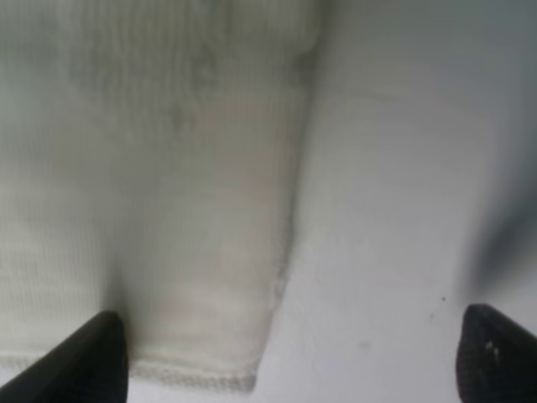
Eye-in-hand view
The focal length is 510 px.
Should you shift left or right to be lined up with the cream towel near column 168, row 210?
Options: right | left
left
